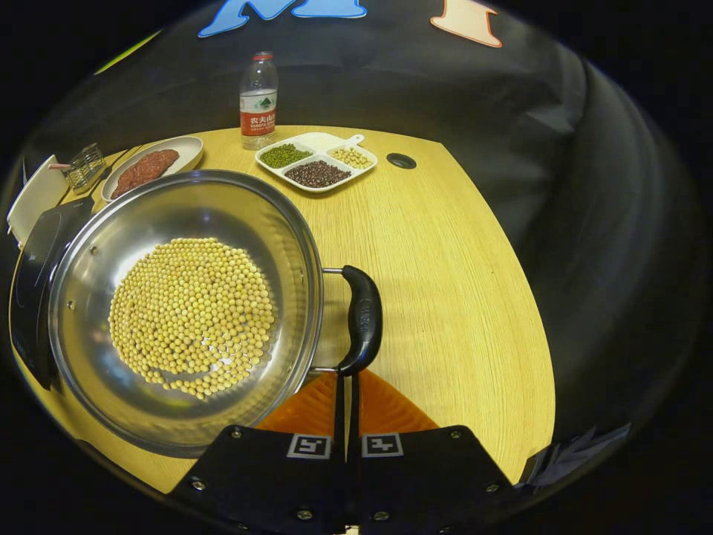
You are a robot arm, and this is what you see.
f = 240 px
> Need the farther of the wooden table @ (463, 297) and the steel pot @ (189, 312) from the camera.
wooden table
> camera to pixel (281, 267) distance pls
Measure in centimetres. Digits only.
18.7
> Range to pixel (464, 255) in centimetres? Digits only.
27.6
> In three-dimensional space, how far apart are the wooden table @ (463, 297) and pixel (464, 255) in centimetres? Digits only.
6.9
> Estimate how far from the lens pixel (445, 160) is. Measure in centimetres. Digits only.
43.0
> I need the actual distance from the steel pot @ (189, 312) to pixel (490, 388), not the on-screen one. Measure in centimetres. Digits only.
29.4
